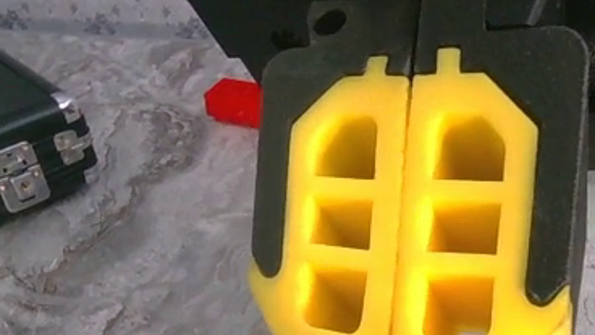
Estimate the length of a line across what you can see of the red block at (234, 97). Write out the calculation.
Actual size ≈ 3.8 cm
Endpoints: (230, 124), (237, 79)
Size in pixels = √((237 - 230)² + (124 - 79)²) = 46 px
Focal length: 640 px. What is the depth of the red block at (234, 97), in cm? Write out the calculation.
Distance from the camera = focal length × actual size / size in pixels = 640 × 3.8 / 46 = 52.9 cm
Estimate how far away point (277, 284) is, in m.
0.104
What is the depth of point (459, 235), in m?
0.101
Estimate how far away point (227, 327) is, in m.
0.335
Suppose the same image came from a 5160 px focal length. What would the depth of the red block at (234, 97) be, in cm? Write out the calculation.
Distance from the camera = focal length × actual size / size in pixels = 5160 × 3.8 / 46 = 426.3 cm
